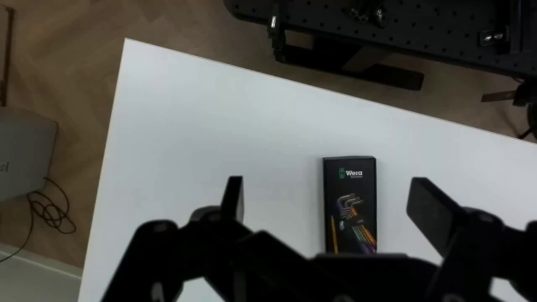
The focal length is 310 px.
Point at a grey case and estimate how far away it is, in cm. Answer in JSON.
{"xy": [23, 151], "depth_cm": 124.1}
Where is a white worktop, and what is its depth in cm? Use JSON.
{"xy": [188, 138], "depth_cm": 62.1}
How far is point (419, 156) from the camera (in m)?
0.593
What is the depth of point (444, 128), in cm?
58.2
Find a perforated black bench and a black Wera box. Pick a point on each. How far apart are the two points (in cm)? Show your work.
Perforated black bench: at (427, 33), depth ≈ 52.8 cm
Black Wera box: at (350, 201), depth ≈ 58.0 cm
Offset across the image ≈ 32.1 cm
Depth offset = 58.0 - 52.8 = 5.2 cm
Straight-line distance = sqrt(offset across the image^2 + depth offset^2) = sqrt(32.1^2 + 5.2^2) = 32.5 cm
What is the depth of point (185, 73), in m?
0.605
